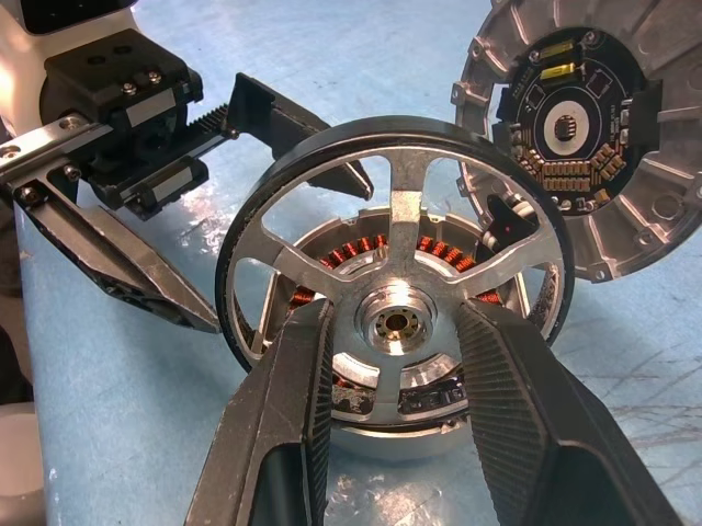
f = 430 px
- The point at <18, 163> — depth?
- 13.2 centimeters
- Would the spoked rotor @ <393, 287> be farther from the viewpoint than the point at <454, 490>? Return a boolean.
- false
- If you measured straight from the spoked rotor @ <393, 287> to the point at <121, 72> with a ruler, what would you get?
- 12.1 centimeters
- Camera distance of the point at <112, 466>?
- 16.3 centimeters
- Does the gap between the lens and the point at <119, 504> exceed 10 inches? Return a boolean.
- false
